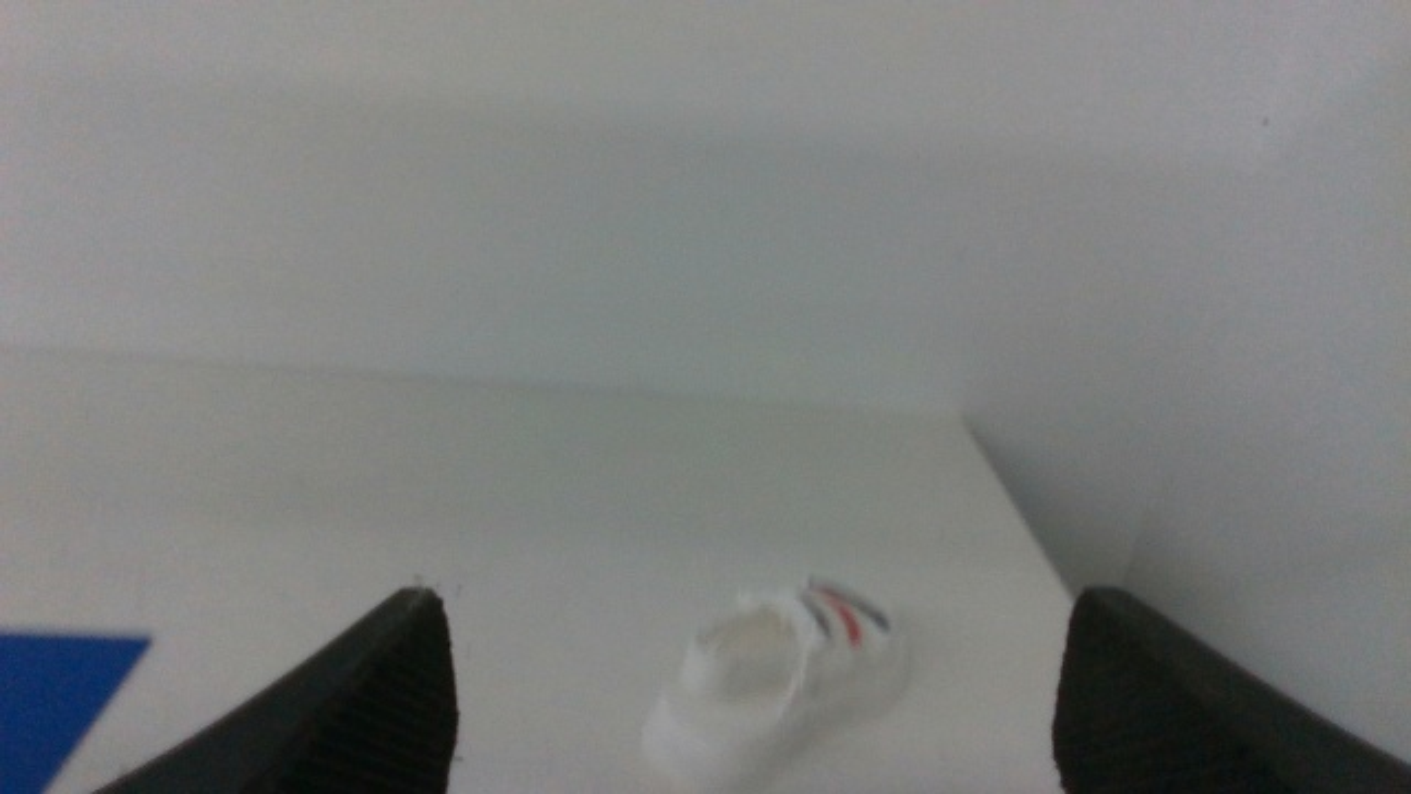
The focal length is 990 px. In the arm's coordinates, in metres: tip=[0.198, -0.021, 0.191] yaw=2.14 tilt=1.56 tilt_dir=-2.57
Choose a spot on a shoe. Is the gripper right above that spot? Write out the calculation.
Shoe: pixel (777, 678)
Going straight down, the gripper lands: below the picture
Gap right in the picture ≈ 0.035 m
Gap up in the picture ≈ 0.231 m
Picture right, in the arm's axes = (cos(yaw), sin(yaw)) = (cos(2.14), sin(2.14)) = (-0.539, 0.842)
Picture up, in the arm's axes = (-sin(yaw), cos(yaw)) = (-0.842, -0.539)
Move = gap right · picture right + gap up · picture up = 0.035 · (-0.539, 0.842) + 0.231 · (-0.842, -0.539) = (-0.213, -0.095) m
Target = tip + move = (0.198, -0.021) + (-0.213, -0.095) = (-0.015, -0.116) m
Distance to move = √((-0.213)² + (-0.095)²) = 0.233 m
Lined up (within 0.02 m)? 0.233 ≥ 0.02, so no
